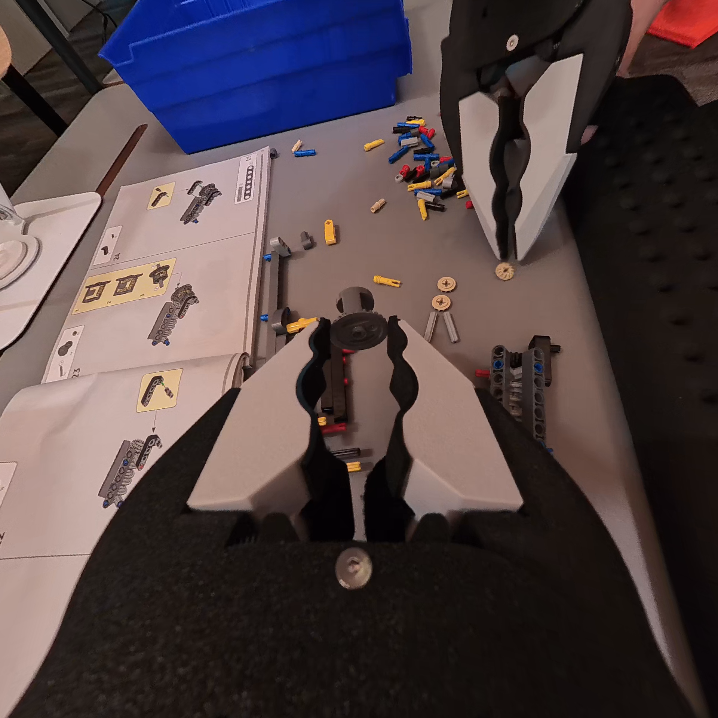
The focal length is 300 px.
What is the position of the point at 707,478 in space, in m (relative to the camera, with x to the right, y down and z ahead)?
(0.151, 0.052, 0.131)

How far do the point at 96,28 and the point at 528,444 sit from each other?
223.82 inches

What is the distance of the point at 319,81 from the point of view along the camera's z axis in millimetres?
311

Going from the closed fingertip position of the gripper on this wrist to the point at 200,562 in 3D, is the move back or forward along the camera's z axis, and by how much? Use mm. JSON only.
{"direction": "back", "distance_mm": 99}

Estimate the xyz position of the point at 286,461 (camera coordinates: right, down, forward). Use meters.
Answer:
(-0.017, 0.024, 0.071)

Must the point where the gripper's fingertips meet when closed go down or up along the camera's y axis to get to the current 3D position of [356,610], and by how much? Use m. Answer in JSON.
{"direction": "down", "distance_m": 0.052}

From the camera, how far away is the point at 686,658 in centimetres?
12.4

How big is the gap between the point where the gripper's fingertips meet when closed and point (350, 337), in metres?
0.008

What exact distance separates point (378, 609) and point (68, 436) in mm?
273

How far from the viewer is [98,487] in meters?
0.20

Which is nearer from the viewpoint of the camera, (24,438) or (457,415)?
(457,415)

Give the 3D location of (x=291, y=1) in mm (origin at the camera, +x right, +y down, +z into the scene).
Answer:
(-57, -304, 256)

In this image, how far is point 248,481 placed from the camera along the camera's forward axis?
67 millimetres

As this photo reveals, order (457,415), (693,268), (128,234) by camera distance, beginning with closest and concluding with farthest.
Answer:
(457,415), (693,268), (128,234)

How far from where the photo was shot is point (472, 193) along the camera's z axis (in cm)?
20.5

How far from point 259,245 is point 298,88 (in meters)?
0.19

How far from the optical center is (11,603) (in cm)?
17.8

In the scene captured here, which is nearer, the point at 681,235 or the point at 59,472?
the point at 681,235

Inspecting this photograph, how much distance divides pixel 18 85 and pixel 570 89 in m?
2.56

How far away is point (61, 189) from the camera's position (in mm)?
405

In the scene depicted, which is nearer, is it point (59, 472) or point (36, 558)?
point (36, 558)

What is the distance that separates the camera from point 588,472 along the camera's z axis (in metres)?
0.16

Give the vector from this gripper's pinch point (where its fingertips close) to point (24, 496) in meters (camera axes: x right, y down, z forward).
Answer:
(-0.225, 0.107, 0.050)

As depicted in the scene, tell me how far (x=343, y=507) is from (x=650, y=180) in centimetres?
29.0

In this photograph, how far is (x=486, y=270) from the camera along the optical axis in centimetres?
22.2

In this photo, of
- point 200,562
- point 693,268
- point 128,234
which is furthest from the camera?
point 128,234

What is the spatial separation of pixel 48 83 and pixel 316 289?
14.922 ft
